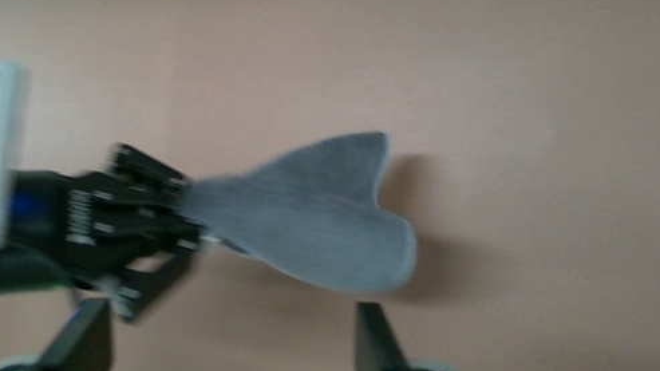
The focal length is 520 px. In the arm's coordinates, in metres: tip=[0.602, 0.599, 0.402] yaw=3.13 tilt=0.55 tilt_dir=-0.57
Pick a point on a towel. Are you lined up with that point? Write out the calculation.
Towel: at (321, 217)
Spot straight below the gripper: (413, 259)
Gap right in the image ≈ -0.058 m
Gap up in the image ≈ 0.032 m
Image right, in the arm's axes = (cos(yaw), sin(yaw)) = (cos(3.13), sin(3.13)) = (-1.000, 0.012)
Image up, in the arm's axes = (-sin(yaw), cos(yaw)) = (-0.012, -1.000)
Move = gap right × image right + gap up × image up = -0.058 × (-1.000, 0.012) + 0.032 × (-0.012, -1.000) = (0.058, -0.033) m
Goal = tip + move = (0.602, 0.599) + (0.058, -0.033) = (0.660, 0.566) m
Length of the move = √(0.058² + (-0.033)²) = 0.067 m
Lined up (within 0.02 m)? 0.067 ≥ 0.02, so no
